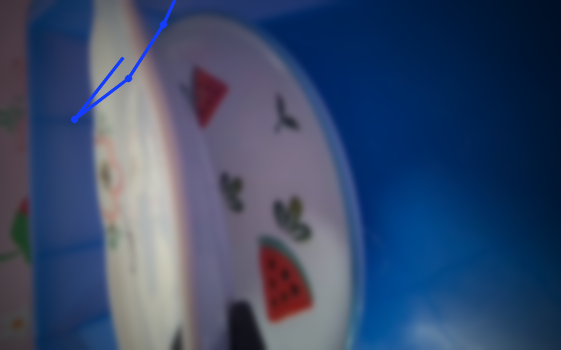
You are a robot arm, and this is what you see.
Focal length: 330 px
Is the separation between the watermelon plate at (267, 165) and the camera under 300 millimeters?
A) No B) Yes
B) Yes
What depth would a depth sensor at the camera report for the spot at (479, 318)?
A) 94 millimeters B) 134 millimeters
B) 134 millimeters
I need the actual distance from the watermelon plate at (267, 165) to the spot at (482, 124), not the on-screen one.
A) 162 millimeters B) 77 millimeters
B) 77 millimeters
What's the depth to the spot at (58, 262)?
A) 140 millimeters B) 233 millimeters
B) 233 millimeters
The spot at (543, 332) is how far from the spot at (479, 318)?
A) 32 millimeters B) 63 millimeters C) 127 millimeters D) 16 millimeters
D) 16 millimeters
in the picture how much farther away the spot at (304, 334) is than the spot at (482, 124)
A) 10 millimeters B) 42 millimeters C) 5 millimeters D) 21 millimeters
D) 21 millimeters
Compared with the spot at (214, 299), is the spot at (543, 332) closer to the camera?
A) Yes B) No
B) No
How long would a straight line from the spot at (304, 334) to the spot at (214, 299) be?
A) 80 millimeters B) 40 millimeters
A) 80 millimeters
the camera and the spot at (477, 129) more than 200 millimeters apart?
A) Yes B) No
B) No
